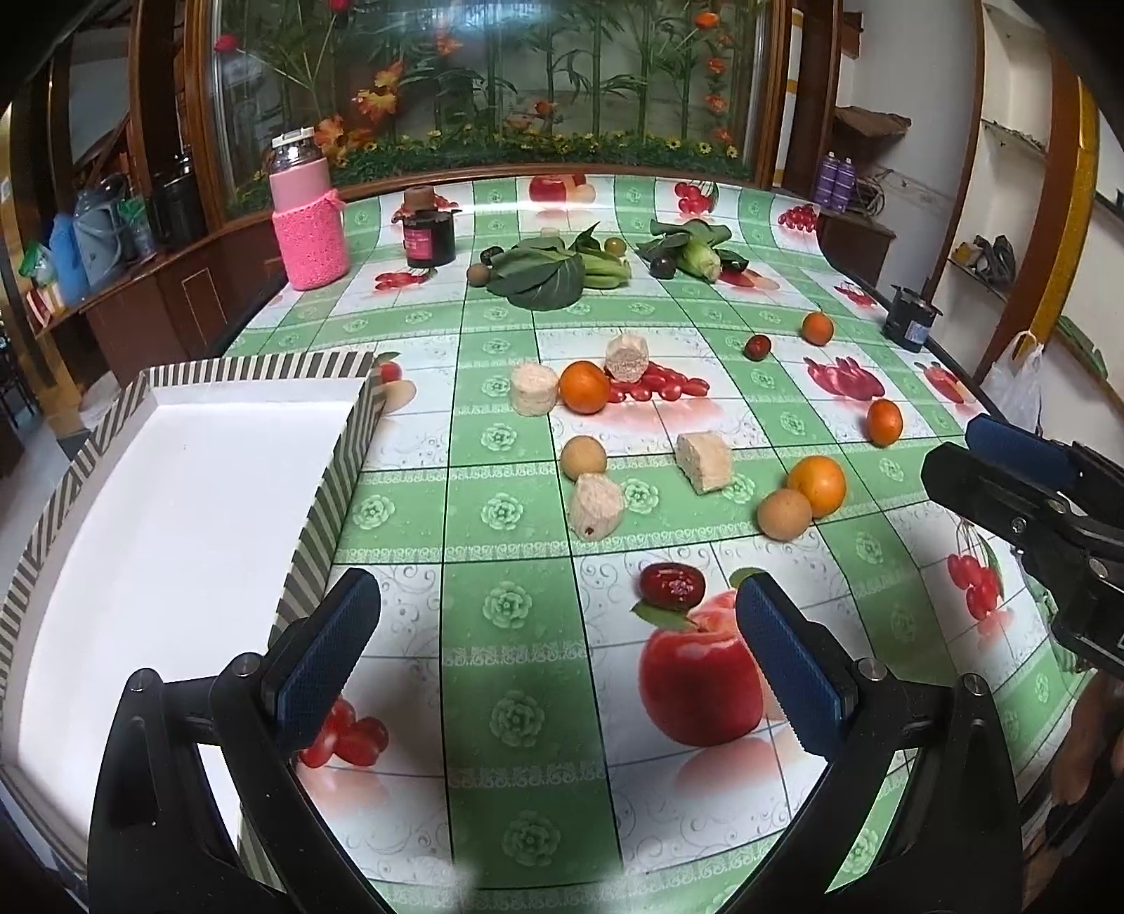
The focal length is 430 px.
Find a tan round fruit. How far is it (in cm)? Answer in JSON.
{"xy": [583, 455], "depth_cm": 21.4}
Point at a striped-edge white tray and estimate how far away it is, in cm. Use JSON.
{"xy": [314, 547], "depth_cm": 16.0}
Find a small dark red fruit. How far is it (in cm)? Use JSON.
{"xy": [669, 585], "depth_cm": 16.5}
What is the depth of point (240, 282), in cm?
104.3
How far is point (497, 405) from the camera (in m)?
0.27
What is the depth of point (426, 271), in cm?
42.7
